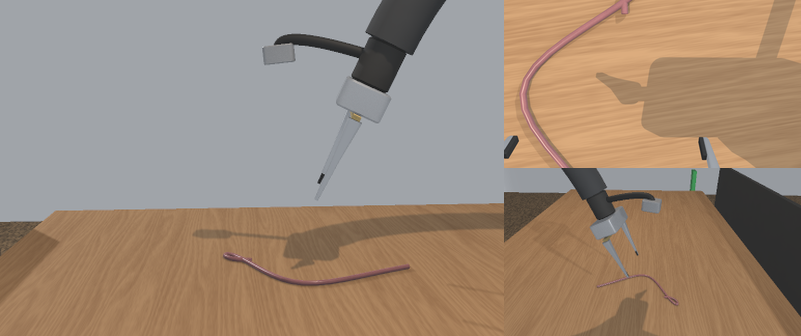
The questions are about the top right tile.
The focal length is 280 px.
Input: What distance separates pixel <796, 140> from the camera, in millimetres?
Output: around 261 millimetres
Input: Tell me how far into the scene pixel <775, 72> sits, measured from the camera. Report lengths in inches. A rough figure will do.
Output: around 10 inches
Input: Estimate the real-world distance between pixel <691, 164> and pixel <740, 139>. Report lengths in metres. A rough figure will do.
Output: around 0.05 metres
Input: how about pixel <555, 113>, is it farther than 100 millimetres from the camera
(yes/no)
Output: yes
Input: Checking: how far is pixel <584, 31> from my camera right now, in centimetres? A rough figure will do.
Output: around 24 centimetres
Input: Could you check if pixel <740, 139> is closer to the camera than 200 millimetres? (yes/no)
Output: no
